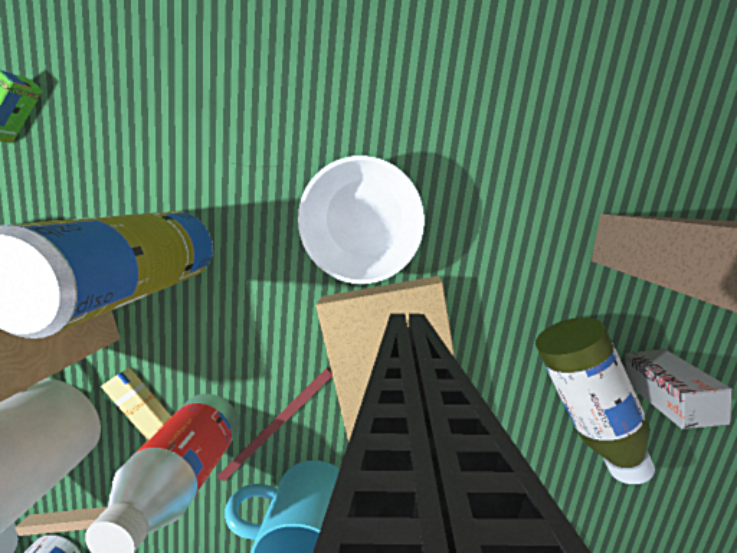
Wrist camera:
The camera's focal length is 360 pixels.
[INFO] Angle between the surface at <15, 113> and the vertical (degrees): 0 deg
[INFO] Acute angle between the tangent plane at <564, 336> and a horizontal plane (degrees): 90 deg
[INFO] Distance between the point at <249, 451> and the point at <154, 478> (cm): 10 cm
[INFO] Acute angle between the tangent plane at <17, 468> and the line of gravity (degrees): 1 deg
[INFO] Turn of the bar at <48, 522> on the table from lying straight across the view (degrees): 11 deg
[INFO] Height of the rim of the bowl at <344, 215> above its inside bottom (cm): 3 cm
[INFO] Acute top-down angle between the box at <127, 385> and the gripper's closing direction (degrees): 55 deg
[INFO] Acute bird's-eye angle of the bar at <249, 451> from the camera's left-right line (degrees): 47 deg
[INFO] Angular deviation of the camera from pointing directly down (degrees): 14 deg
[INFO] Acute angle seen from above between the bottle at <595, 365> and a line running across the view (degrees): 61 deg
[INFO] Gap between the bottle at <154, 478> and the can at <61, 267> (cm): 11 cm
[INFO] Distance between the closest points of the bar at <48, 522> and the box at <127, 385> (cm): 10 cm
